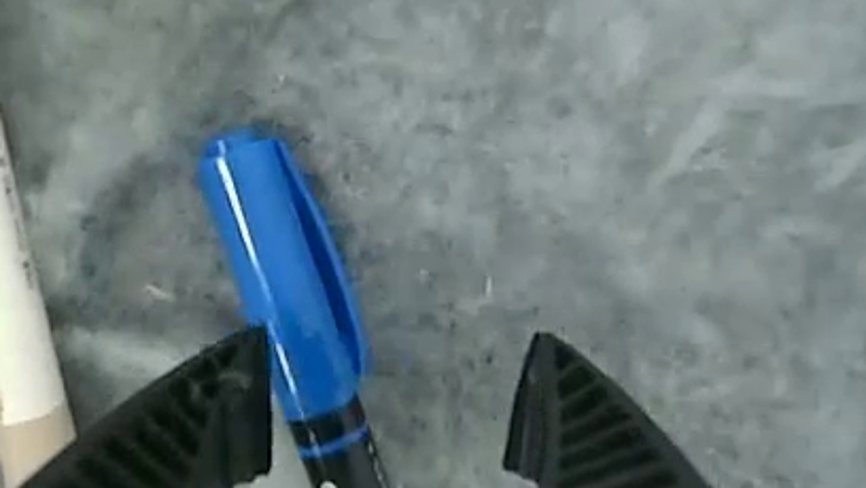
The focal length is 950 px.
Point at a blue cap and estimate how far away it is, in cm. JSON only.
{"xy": [296, 287], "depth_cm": 13.2}
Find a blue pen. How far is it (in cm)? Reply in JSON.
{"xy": [266, 217], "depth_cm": 13.1}
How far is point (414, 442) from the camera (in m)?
0.144
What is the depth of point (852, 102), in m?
0.138
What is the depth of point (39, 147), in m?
0.138
